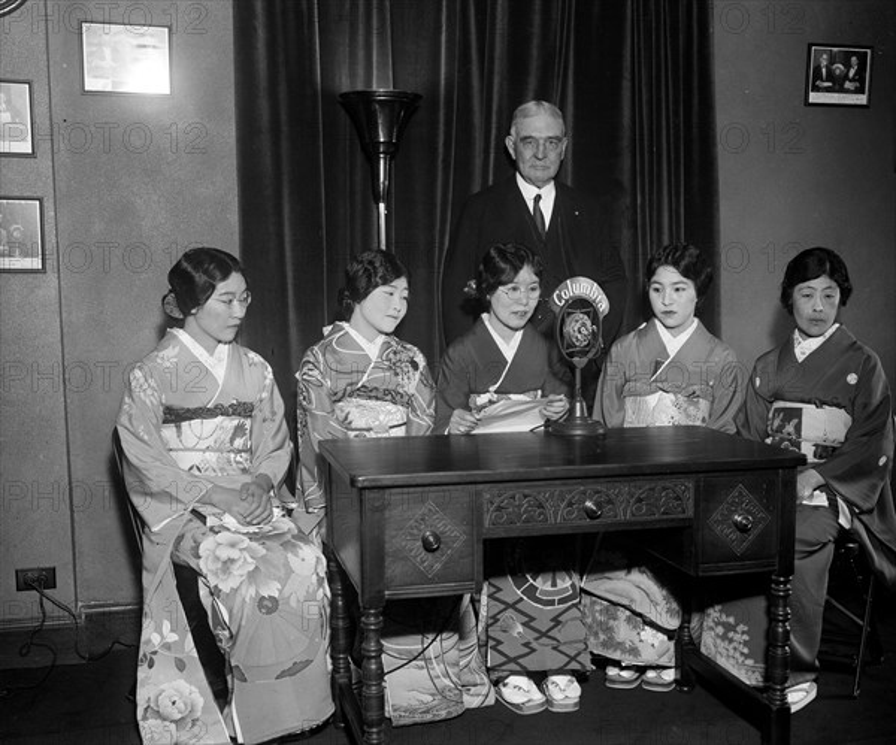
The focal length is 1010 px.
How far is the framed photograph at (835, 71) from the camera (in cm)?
463.3
